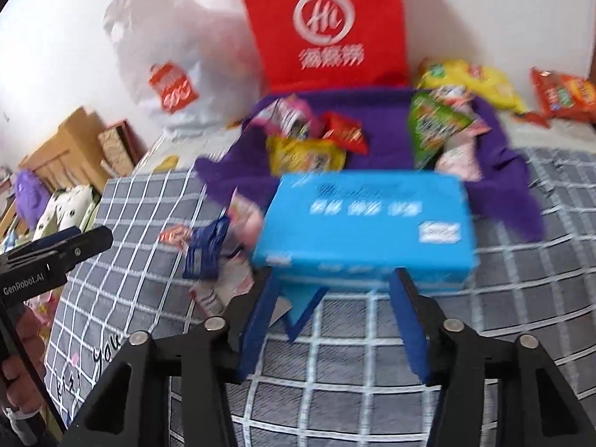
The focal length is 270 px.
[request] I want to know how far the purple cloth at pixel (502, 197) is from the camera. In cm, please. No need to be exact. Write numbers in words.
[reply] Twenty-one centimetres
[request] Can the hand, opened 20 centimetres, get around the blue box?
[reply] Yes
